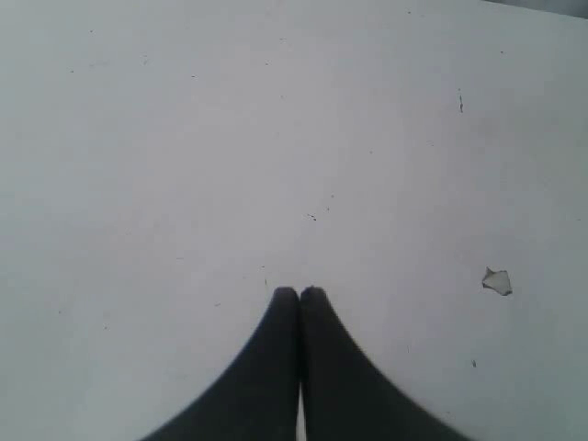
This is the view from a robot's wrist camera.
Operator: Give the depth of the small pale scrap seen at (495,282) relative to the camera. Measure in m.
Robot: About 0.318 meters
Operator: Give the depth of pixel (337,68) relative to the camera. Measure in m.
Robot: About 0.470 meters
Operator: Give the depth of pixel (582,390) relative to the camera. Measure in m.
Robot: About 0.272 meters
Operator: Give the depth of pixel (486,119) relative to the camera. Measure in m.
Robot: About 0.438 meters
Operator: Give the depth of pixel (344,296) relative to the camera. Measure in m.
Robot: About 0.299 meters
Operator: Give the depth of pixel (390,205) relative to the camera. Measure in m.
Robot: About 0.357 meters
